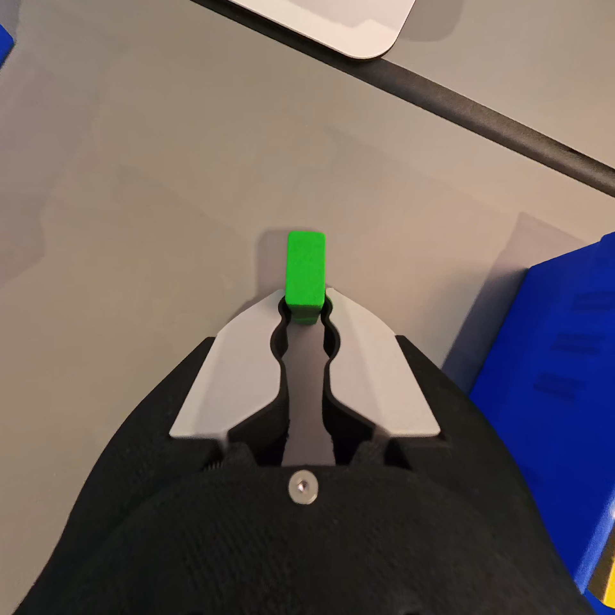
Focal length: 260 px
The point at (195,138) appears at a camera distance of 7.7 inches.
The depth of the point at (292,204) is 7.6 inches.
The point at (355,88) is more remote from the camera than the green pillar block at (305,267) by 4.0 inches.
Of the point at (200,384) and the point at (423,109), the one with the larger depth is the point at (423,109).
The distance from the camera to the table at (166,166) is 7.6 inches.
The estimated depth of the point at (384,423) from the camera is 2.6 inches.
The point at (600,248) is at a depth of 5.5 inches.
